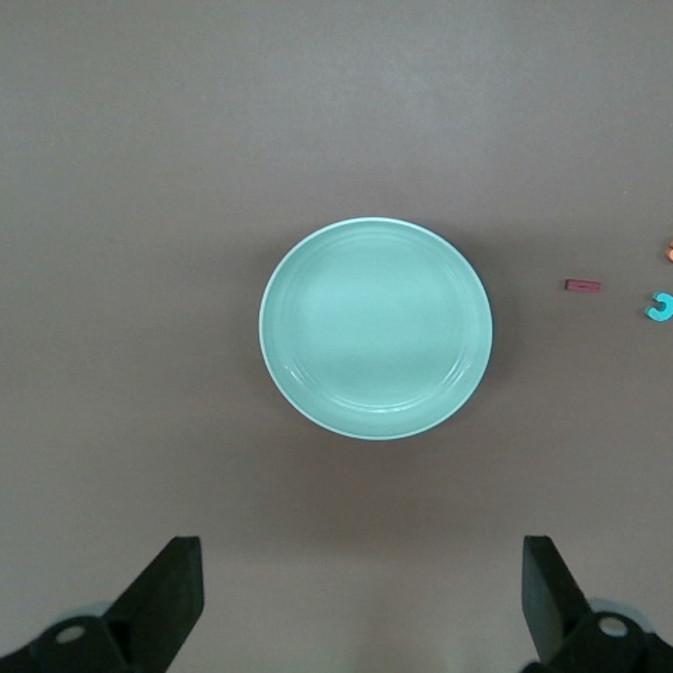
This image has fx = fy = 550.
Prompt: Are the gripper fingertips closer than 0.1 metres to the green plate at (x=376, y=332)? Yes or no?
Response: no

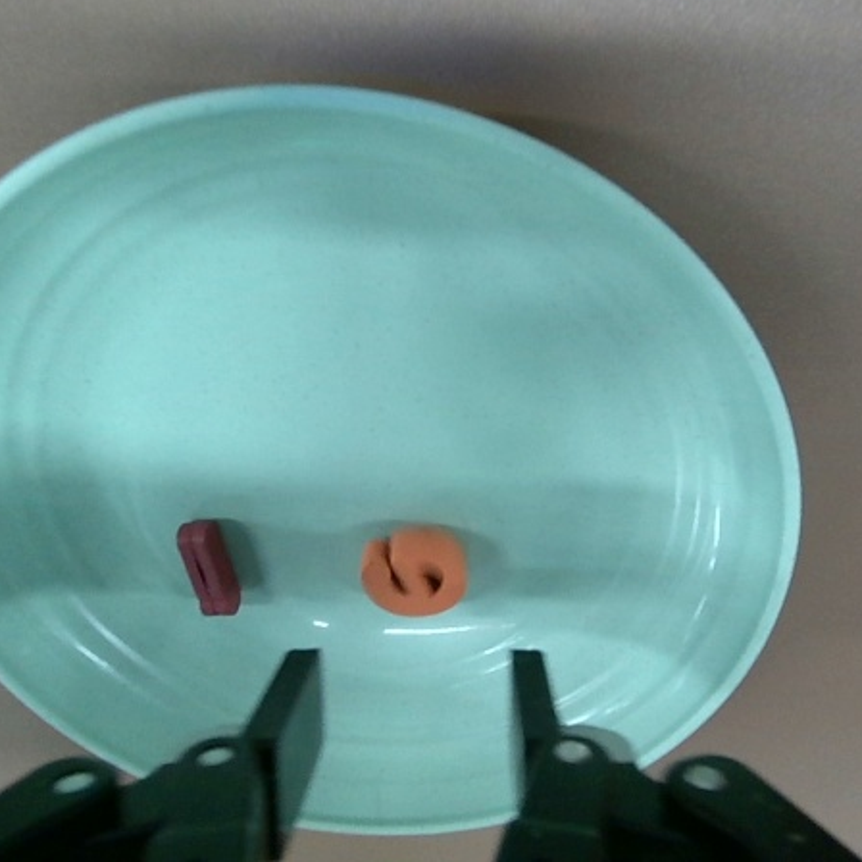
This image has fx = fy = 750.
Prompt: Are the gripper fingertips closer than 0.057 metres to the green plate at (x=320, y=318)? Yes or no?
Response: no

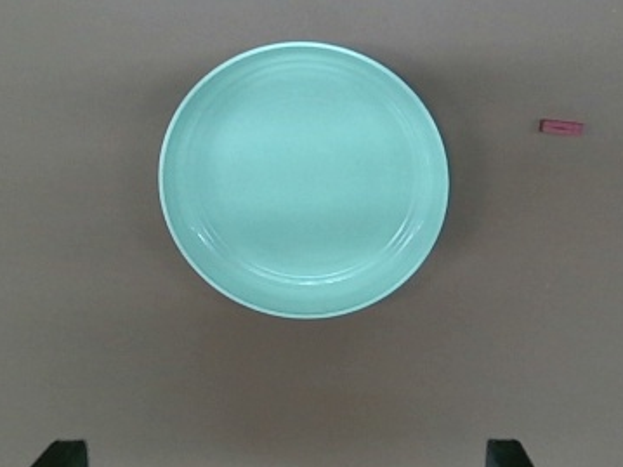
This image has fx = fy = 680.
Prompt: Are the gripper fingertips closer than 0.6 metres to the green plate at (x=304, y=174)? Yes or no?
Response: yes

